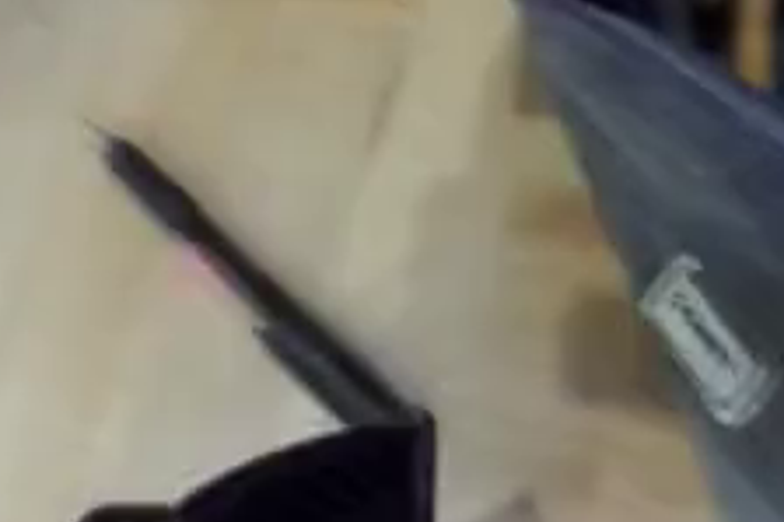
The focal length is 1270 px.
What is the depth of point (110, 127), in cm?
39.9
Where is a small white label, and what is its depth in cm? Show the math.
Position in the image: (722, 369)
Edges: (658, 274), (757, 414)
Apparent size = √((757 − 658)² + (414 − 274)²) = 171 px
Physical size ≈ 4.1 cm
Depth = focal length × physical size / apparent size = 1270 × 4.1 / 171 = 30.5 cm
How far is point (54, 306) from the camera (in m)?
0.39
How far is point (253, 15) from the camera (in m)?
0.40
